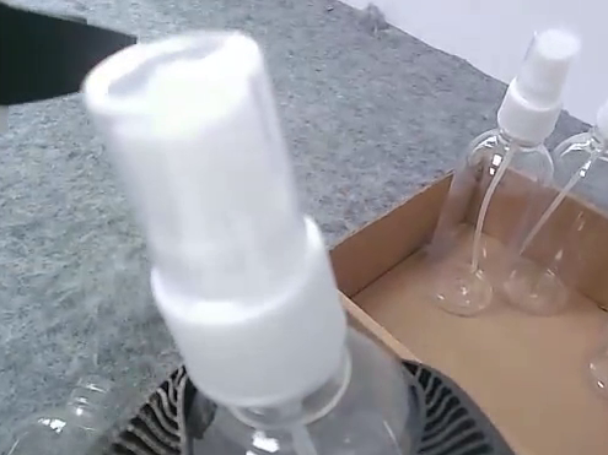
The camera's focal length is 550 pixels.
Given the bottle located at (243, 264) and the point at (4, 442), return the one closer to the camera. the bottle located at (243, 264)
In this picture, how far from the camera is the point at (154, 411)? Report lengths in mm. 102 mm
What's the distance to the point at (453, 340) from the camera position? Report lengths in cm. 29 cm
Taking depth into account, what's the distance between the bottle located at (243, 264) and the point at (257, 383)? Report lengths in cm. 2 cm
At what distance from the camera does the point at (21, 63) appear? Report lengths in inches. 6 in
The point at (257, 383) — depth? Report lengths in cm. 9 cm
